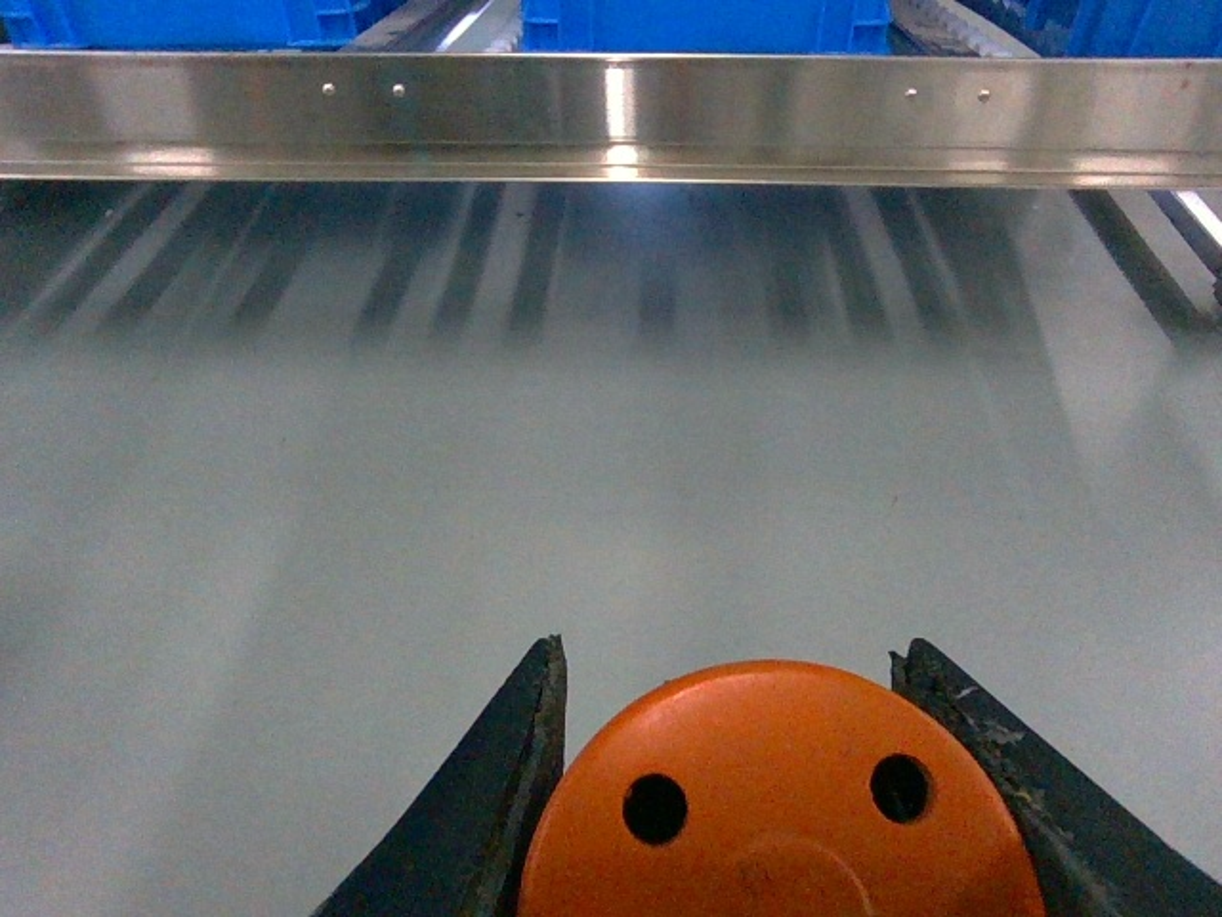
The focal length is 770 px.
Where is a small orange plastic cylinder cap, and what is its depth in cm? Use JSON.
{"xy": [757, 788], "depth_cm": 6.9}
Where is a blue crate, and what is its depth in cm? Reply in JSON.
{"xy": [634, 27], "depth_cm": 66.9}
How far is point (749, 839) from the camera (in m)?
0.067
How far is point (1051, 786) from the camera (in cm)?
7.0
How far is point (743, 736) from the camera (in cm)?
7.2
